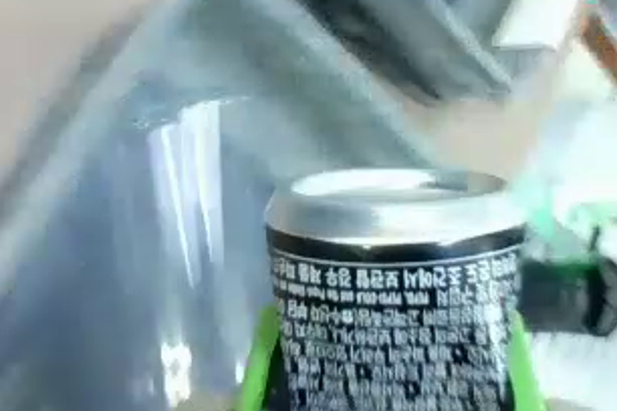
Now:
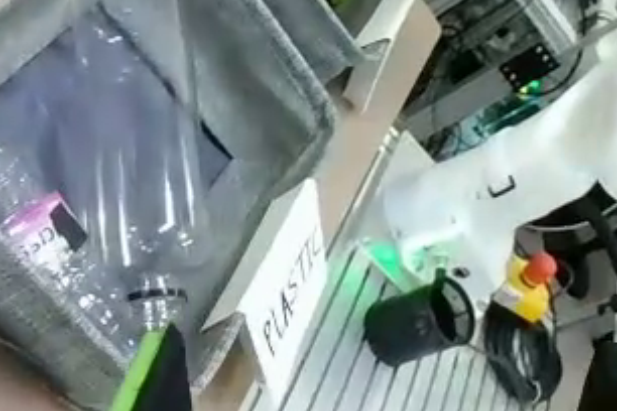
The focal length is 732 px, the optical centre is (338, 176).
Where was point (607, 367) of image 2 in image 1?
on the gripper
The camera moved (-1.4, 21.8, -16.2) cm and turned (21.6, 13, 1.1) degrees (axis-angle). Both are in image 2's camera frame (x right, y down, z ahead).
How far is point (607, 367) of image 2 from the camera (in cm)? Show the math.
Same point in image 1: it moves with the camera, so can't triangulate
Depth by eye ≈ 12.7 cm
